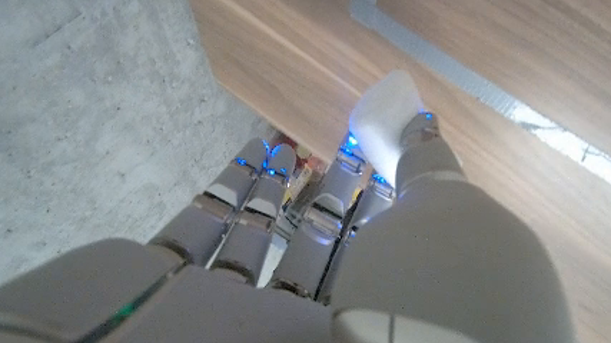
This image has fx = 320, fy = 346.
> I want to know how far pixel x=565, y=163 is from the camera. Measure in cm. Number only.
23.3
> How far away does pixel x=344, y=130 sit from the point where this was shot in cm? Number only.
41.2
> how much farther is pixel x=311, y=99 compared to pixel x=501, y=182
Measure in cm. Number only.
11.7
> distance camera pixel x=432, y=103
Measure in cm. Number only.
28.7
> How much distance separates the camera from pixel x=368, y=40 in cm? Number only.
29.0
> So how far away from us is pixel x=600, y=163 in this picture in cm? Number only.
21.5
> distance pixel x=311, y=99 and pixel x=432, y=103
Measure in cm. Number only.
16.5
